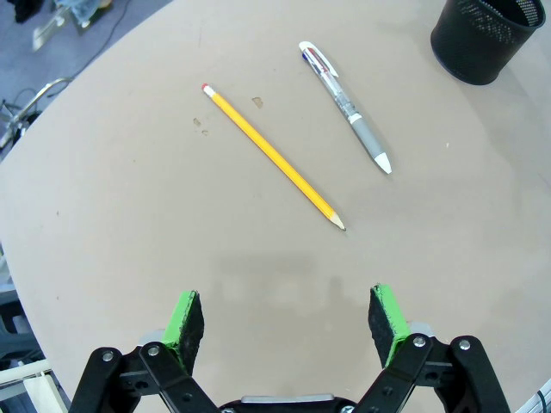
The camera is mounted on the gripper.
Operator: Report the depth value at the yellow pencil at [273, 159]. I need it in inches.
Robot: 10 inches
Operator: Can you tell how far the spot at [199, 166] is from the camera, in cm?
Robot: 27 centimetres
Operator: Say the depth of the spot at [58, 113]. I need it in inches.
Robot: 12 inches
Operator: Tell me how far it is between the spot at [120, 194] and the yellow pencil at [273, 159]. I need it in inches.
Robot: 6 inches
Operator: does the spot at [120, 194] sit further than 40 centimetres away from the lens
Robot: No
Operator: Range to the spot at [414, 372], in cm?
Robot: 8 centimetres
